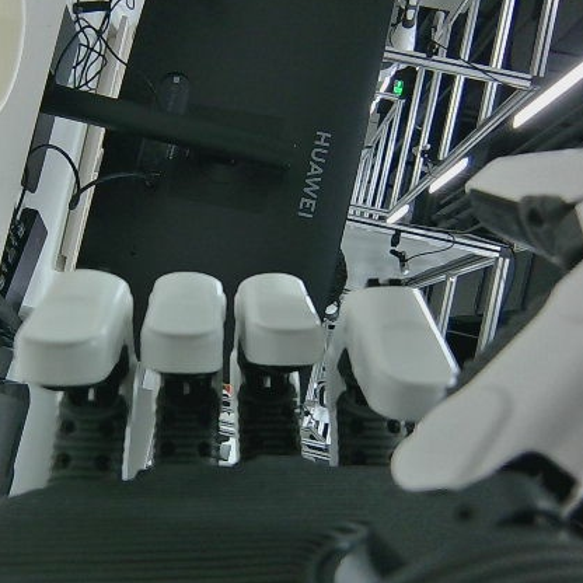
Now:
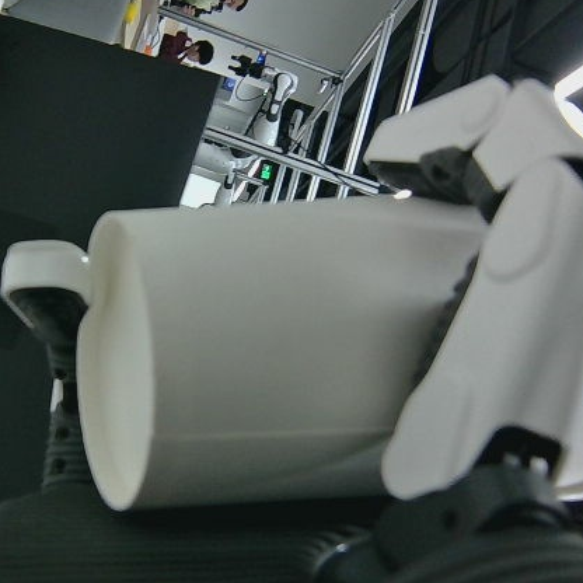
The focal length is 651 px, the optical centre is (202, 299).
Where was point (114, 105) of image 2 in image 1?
[314, 15]
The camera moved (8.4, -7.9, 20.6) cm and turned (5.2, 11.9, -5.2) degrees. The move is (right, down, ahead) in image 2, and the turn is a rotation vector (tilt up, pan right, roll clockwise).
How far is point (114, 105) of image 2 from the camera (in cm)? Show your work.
In image 1: (314, 15)
Lens distortion: small
With the camera's turn undone = (314, 15) rotated by (-5.2, -11.9, 5.2) degrees = (198, 92)
Disparity in x = 198 - 114 = 84 px
Pixels from centre = 198 - 202 = -4 px
Depth = (focal length * move right - pixels from centre * move ahead) / disparity = (651 * 8.4 - (-4) * 20.6) / 84 = (5468.4 - (-82.4)) / 84 = 5550.8 / 84 = 66.1 cm
